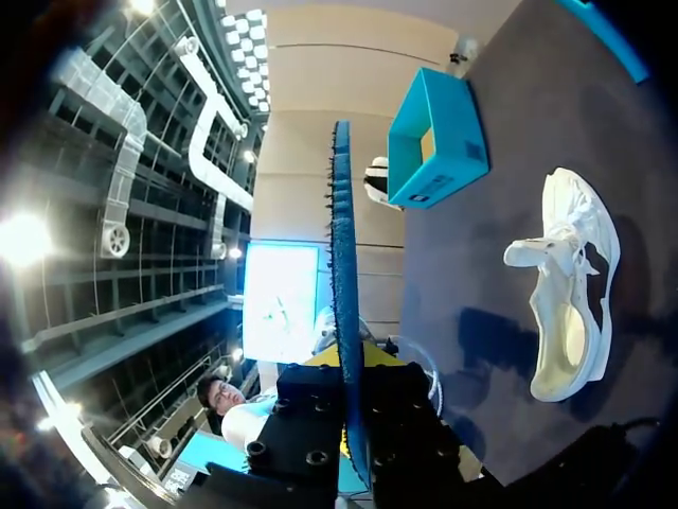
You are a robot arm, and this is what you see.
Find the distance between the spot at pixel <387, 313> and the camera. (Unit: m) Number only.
2.13

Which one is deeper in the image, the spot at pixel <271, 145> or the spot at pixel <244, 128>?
spot at pixel <244, 128>

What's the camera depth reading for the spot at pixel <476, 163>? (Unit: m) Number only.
0.39

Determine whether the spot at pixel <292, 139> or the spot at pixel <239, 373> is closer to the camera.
spot at pixel <292, 139>

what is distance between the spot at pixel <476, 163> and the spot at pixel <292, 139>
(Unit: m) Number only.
2.09

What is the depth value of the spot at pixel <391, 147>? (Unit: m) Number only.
0.74

